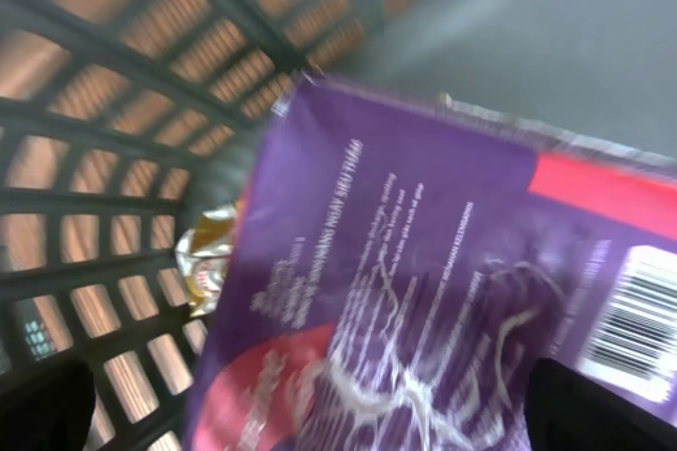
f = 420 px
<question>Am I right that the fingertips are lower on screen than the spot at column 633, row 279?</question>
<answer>Yes</answer>
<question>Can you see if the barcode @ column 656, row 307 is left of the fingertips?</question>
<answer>No</answer>
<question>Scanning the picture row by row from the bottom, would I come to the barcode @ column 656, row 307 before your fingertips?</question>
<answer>No</answer>
